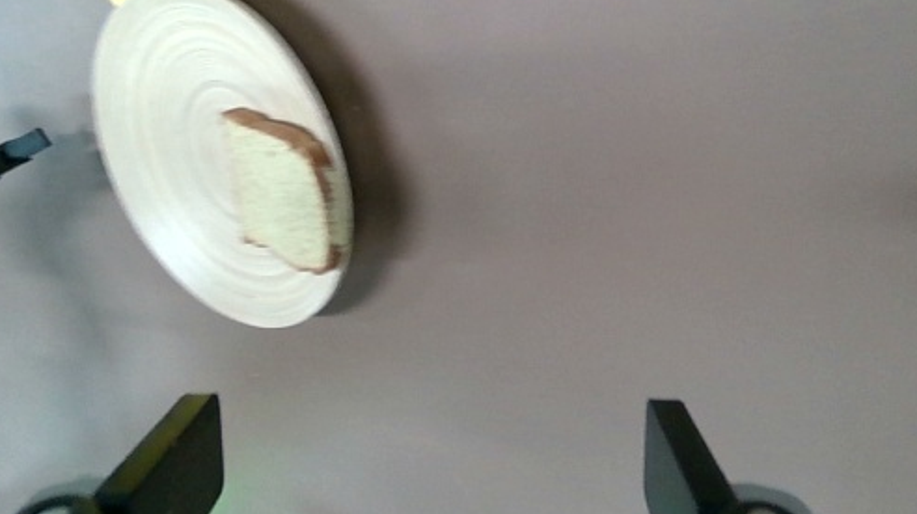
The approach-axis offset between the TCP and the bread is 38.2 centimeters.
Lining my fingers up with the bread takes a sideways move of 14.1 centimeters left.
